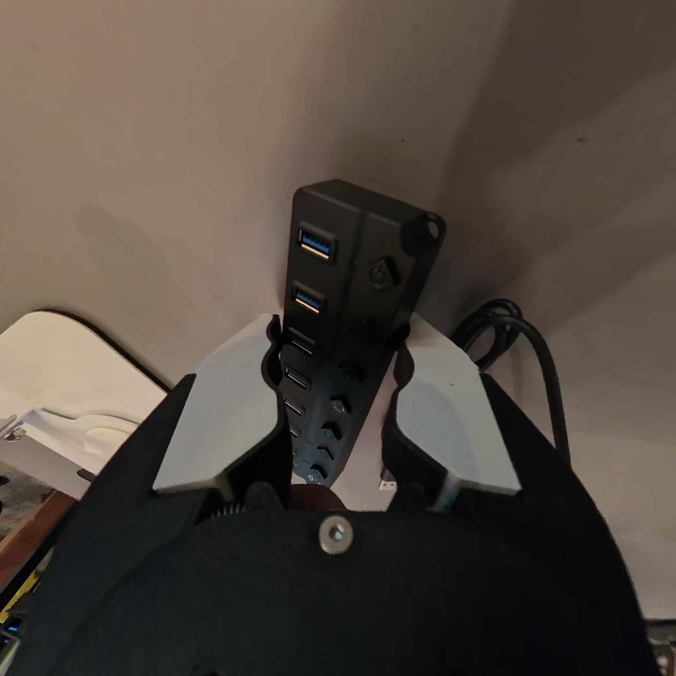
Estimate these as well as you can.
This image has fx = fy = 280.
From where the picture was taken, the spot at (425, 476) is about 6.5 cm away.
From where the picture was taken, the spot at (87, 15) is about 9.2 cm away.
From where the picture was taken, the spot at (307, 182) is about 11.3 cm away.
